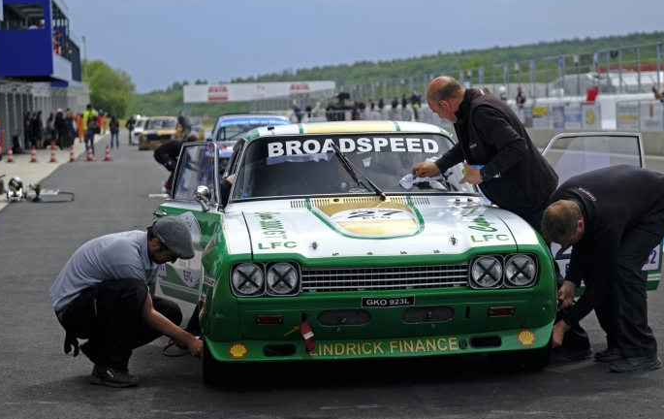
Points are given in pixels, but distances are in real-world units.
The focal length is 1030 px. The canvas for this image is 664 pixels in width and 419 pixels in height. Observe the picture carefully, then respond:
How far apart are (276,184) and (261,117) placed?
14064mm

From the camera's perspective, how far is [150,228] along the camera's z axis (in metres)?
5.98

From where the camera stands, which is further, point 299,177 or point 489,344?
point 299,177

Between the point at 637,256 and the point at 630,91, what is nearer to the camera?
the point at 637,256

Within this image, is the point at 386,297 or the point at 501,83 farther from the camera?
the point at 501,83

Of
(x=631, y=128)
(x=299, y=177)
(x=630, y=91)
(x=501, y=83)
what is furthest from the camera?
(x=501, y=83)

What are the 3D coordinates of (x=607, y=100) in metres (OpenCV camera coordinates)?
(9.51, -3.77, 35.73)

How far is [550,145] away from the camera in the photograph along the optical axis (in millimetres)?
7258

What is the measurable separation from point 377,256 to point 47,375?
227cm

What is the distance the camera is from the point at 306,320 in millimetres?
5545

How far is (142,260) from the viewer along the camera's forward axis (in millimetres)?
6019

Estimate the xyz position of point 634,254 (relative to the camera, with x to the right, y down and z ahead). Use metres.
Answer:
(1.80, 0.27, 6.16)

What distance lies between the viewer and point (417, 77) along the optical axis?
57.3m

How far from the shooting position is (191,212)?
7.37m

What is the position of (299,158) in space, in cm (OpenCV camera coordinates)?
(-23, -35, 716)

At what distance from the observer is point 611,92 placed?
125 ft

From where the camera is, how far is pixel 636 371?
6.09 metres

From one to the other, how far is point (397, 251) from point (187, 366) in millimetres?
1810

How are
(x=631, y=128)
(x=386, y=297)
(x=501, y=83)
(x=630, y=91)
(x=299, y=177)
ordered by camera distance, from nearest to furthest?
1. (x=386, y=297)
2. (x=299, y=177)
3. (x=631, y=128)
4. (x=630, y=91)
5. (x=501, y=83)

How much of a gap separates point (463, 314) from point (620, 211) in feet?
3.84

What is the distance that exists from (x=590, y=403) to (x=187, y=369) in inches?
99.7

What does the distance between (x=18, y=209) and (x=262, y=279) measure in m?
14.4

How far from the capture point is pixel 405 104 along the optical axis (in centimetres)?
5267
